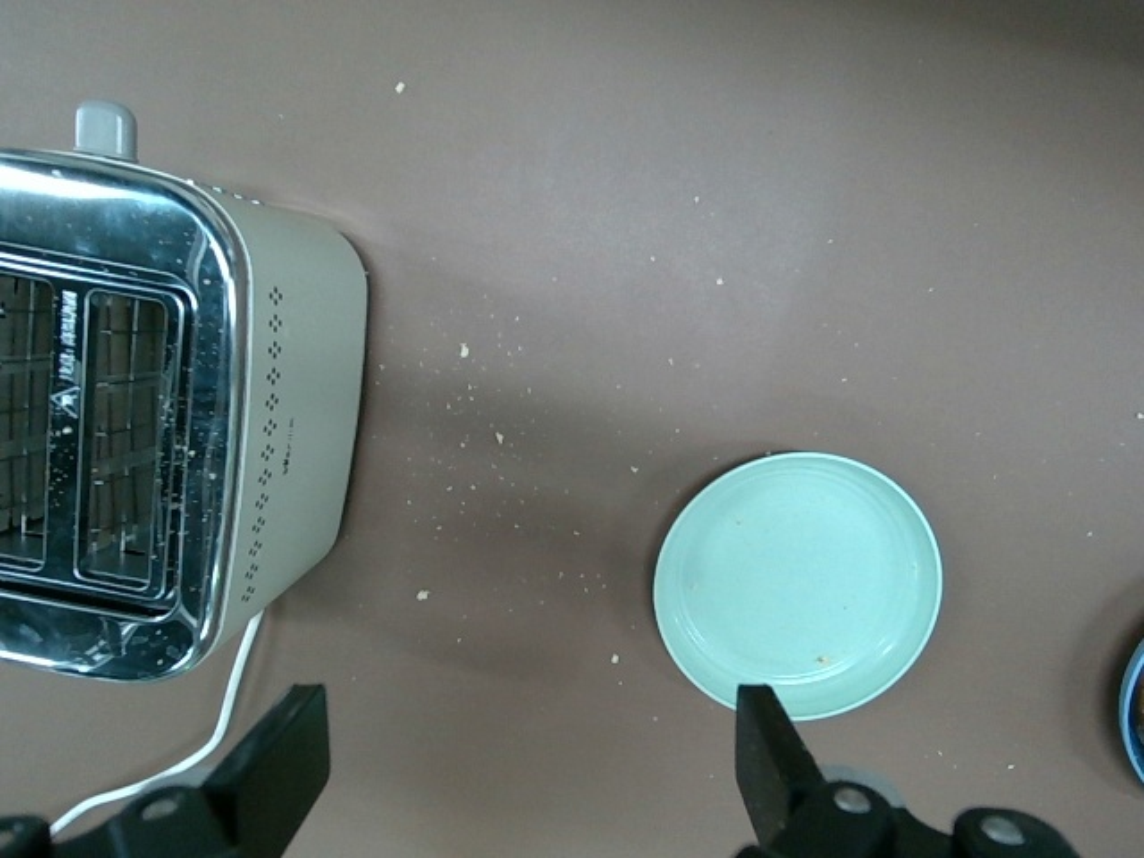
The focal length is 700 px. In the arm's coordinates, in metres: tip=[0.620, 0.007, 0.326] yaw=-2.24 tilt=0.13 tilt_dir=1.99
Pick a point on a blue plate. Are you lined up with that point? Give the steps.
Blue plate: pixel (799, 567)
Spot straight below the gripper: (591, 429)
Gap right in the picture ≈ 0.148 m
Gap up in the picture ≈ -0.101 m
Picture right, in the arm's axes = (cos(yaw), sin(yaw)) = (cos(-2.24), sin(-2.24)) = (-0.620, -0.784)
Picture up, in the arm's axes = (-sin(yaw), cos(yaw)) = (0.784, -0.620)
Move = gap right * picture right + gap up * picture up = 0.148 * (-0.620, -0.784) + (-0.101) * (0.784, -0.620) = (-0.171, -0.053) m
Target = tip + move = (0.620, 0.007) + (-0.171, -0.053) = (0.449, -0.046) m
Length of the move = sqrt((-0.171)^2 + (-0.053)^2) = 0.179 m
Lined up (within 0.02 m)? 0.179 >= 0.02, so no
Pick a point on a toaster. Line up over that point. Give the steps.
Toaster: pixel (185, 317)
Spot straight below the gripper: (591, 429)
Gap right in the picture ≈ -0.171 m
Gap up in the picture ≈ 0.087 m
Picture right, in the arm's axes = (cos(yaw), sin(yaw)) = (cos(-2.24), sin(-2.24)) = (-0.620, -0.784)
Picture up, in the arm's axes = (-sin(yaw), cos(yaw)) = (0.784, -0.620)
Move = gap right * picture right + gap up * picture up = -0.171 * (-0.620, -0.784) + 0.087 * (0.784, -0.620) = (0.174, 0.080) m
Target = tip + move = (0.620, 0.007) + (0.174, 0.080) = (0.794, 0.087) m
Length of the move = sqrt(0.174^2 + 0.080^2) = 0.192 m
Lined up before moving (within 0.02 m)? 0.192 >= 0.02, so no
